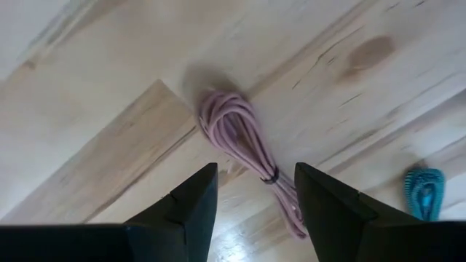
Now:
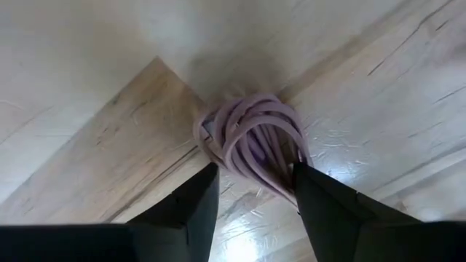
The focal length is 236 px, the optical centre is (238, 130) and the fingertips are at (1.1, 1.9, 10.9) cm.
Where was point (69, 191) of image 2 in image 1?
[94, 170]
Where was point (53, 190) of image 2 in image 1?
[86, 168]
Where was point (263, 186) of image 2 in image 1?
[238, 159]
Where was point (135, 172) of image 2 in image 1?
[141, 154]
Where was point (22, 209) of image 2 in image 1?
[61, 183]
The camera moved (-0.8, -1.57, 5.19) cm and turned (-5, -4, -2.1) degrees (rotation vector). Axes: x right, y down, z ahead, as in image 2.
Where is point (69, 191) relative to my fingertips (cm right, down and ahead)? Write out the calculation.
Same point in image 1: (94, 170)
Lens distortion: small
Corrected for the turn = (94, 170) rotated by (5, 4, 2.1) degrees = (116, 143)
Shift in y = 143 - 191 = -48 px
Pixels from centre = 143 - 130 = 13 px
Depth = (focal length * move down - pixels from centre * move ahead) / shift = (236 * (-1.57) - 13 * 5.19) / (-48) = (-370.52 - 67.47) / (-48) = -437.99 / (-48) = 9.1 cm
Right of the camera = (x - centre x) * depth / focal length = (69 - 238) * 9.1 / 236 = -6.5 cm
Down from the camera = (y - centre y) * depth / focal length = (191 - 130) * 9.1 / 236 = 2.4 cm
From the fingertips = (right, down, depth) - fingertips = (-6.5, 2.4, 9.1) - (1.1, 1.9, 10.9) = (-7.6, 0.5, -1.8) cm
Would closing now pinch that exact spot? no
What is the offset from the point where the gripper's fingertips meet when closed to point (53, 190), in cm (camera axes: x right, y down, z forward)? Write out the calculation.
Same point in image 1: (86, 168)
Lens distortion: small
Corrected for the turn = (86, 168) rotated by (5, 4, 2.1) degrees = (109, 141)
Shift in x = 109 - 53 = 56 px
Pixels from centre = 109 - 238 = -129 px
Depth = (focal length * move right - pixels from centre * move ahead) / shift = (236 * (-0.8) - (-129) * 5.19) / 56 = (-188.8 - (-669.51)) / 56 = 480.71 / 56 = 8.6 cm
Right of the camera = (x - centre x) * depth / focal length = (53 - 238) * 8.6 / 236 = -6.7 cm
Down from the camera = (y - centre y) * depth / focal length = (190 - 130) * 8.6 / 236 = 2.2 cm
From the fingertips = (right, down, depth) - fingertips = (-6.7, 2.2, 8.6) - (1.1, 1.9, 10.9) = (-7.8, 0.3, -2.3) cm
Would closing now pinch that exact spot? no
